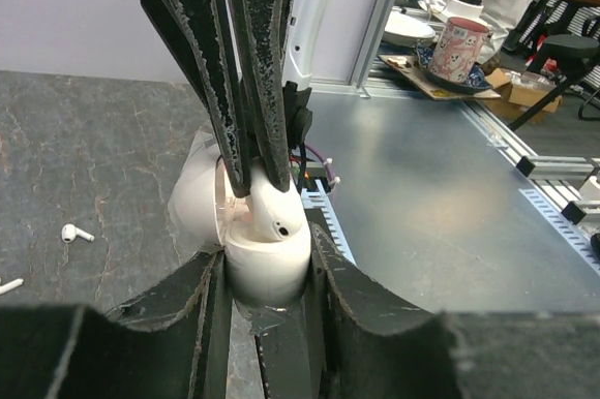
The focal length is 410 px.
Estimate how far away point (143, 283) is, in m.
0.395
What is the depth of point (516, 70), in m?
2.591
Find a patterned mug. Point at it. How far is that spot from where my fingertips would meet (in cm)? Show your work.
Where the fingertips would meet: at (270, 232), depth ≈ 14.9 cm
Patterned mug: at (460, 42), depth ≈ 82.7 cm
Forward = object depth - fingertip depth = 82.7 - 14.9 = 67.8 cm
Right of the fingertips ≈ 38.3 cm
Down from the fingertips ≈ -30.3 cm
Straight-line distance = √(forward² + right² + down²) = √(67.8² + 38.3² + (-30.3)²) = 83.6 cm
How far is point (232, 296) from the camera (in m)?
0.113
